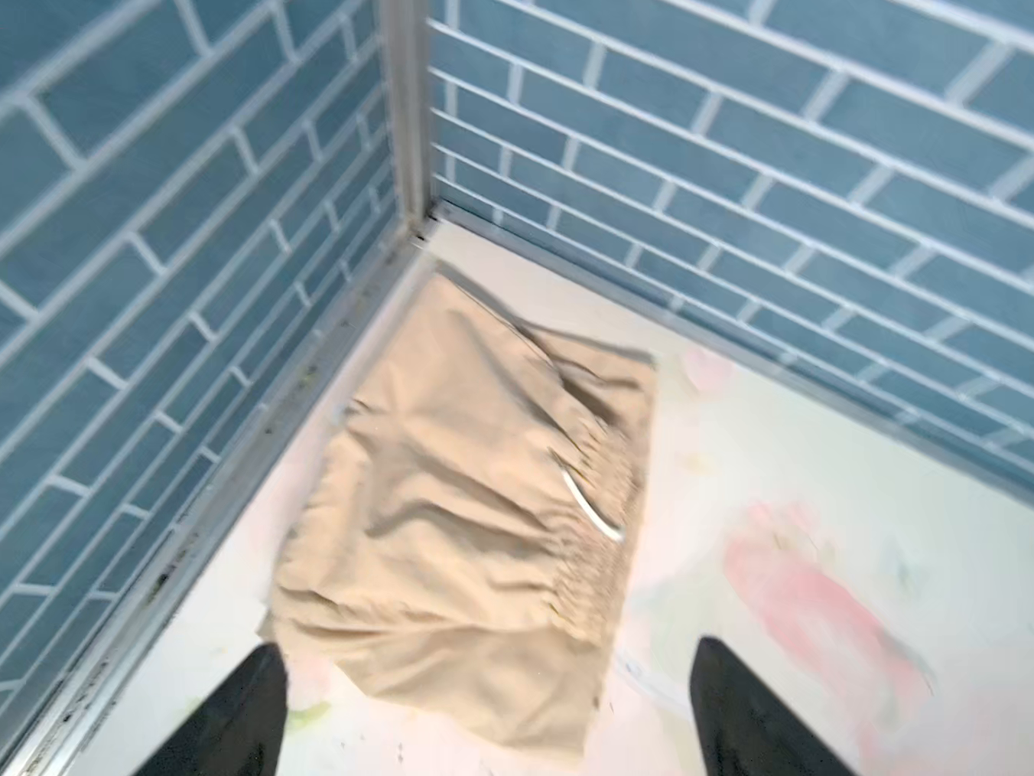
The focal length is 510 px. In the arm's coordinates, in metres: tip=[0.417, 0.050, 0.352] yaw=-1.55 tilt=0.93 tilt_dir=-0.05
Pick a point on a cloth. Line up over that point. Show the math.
Cloth: at (450, 576)
Where the gripper would land: (436, 642)
Gap right in the image ~ 0.007 m
Gap up in the image ~ 0.041 m
Image right, in the arm's axes = (cos(yaw), sin(yaw)) = (cos(-1.55), sin(-1.55)) = (0.021, -1.000)
Image up, in the arm's axes = (-sin(yaw), cos(yaw)) = (1.000, 0.021)
Move = gap right * image right + gap up * image up = 0.007 * (0.021, -1.000) + 0.041 * (1.000, 0.021) = (0.041, -0.006) m
Target = tip + move = (0.417, 0.050) + (0.041, -0.006) = (0.458, 0.044) m
Distance to move = sqrt(0.041**2 + (-0.006)**2) = 0.041 m
Lined up before moving (within 0.02 m)? 0.041 >= 0.02, so no
